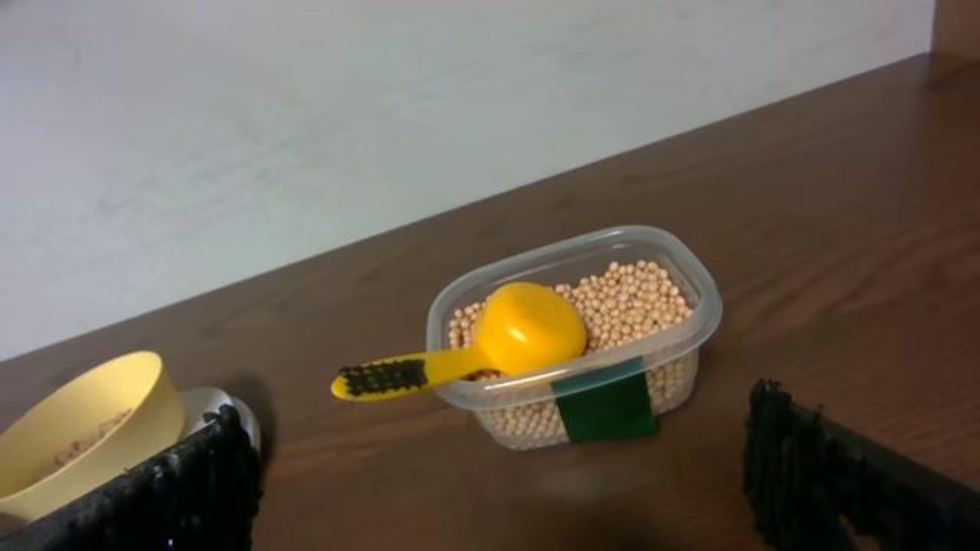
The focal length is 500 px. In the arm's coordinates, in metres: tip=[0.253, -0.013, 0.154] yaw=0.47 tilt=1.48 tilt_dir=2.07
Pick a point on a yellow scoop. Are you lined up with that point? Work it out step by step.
Yellow scoop: pixel (529, 326)
Where the gripper would land if it went straight down: below the picture
Gap right in the picture ~ -0.004 m
Gap up in the picture ~ 0.156 m
Picture right, in the arm's axes = (cos(yaw), sin(yaw)) = (cos(0.47), sin(0.47)) = (0.892, 0.453)
Picture up, in the arm's axes = (-sin(yaw), cos(yaw)) = (-0.453, 0.892)
Move = gap right * picture right + gap up * picture up = -0.004 * (0.892, 0.453) + 0.156 * (-0.453, 0.892) = (-0.074, 0.137) m
Target = tip + move = (0.253, -0.013) + (-0.074, 0.137) = (0.179, 0.124) m
Distance to move = sqrt((-0.074)**2 + 0.137**2) = 0.156 m
Lined up (within 0.02 m)? 0.156 >= 0.02, so no
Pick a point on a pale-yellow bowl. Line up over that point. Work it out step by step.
Pale-yellow bowl: pixel (127, 384)
Where the gripper would land if it went straight down: below the picture
Gap right in the picture ~ -0.312 m
Gap up in the picture ~ 0.209 m
Picture right, in the arm's axes = (cos(yaw), sin(yaw)) = (cos(0.47), sin(0.47)) = (0.892, 0.453)
Picture up, in the arm's axes = (-sin(yaw), cos(yaw)) = (-0.453, 0.892)
Move = gap right * picture right + gap up * picture up = -0.312 * (0.892, 0.453) + 0.209 * (-0.453, 0.892) = (-0.373, 0.045) m
Target = tip + move = (0.253, -0.013) + (-0.373, 0.045) = (-0.120, 0.032) m
Distance to move = sqrt((-0.373)**2 + 0.045**2) = 0.376 m
Lined up to begin with (within 0.02 m)? 0.376 >= 0.02, so no
